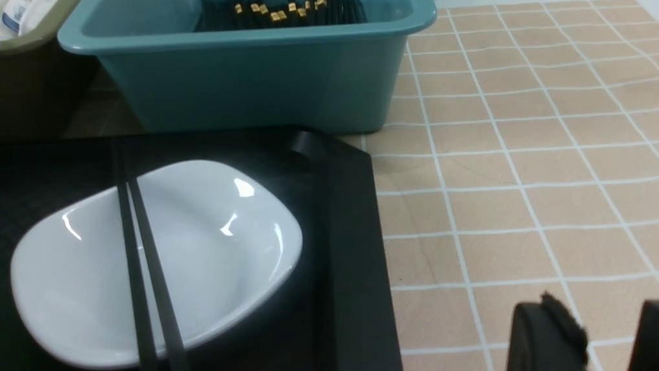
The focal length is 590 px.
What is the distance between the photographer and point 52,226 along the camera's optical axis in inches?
12.68

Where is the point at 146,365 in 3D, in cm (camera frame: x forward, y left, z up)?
(24.9, 7.5, -7.4)

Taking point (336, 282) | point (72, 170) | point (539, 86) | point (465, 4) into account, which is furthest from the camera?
point (465, 4)

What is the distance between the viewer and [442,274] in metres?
0.322

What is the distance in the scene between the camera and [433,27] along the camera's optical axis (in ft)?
1.905

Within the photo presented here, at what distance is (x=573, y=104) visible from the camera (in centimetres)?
45.2

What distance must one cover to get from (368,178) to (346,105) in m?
0.091

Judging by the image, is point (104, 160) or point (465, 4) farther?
point (465, 4)

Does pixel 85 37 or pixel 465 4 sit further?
pixel 465 4

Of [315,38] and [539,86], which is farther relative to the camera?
[539,86]

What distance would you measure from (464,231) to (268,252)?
0.400 feet

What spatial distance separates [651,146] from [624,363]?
0.637 feet

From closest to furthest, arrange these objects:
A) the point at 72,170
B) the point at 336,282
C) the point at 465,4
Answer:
the point at 336,282 < the point at 72,170 < the point at 465,4

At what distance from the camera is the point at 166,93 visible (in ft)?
1.291

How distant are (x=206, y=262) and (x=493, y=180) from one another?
19.0 centimetres

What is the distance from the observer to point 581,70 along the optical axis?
1.629 ft

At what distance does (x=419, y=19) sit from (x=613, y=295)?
0.197 m

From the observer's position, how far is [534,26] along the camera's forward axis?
572 millimetres

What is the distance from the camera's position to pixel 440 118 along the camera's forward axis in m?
0.448

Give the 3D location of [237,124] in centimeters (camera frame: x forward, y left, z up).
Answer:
(42.2, 6.5, 4.3)

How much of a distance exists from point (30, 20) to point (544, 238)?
364 mm

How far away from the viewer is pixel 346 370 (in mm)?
239

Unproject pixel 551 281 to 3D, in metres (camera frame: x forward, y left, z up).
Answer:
(0.312, -0.121, -0.052)
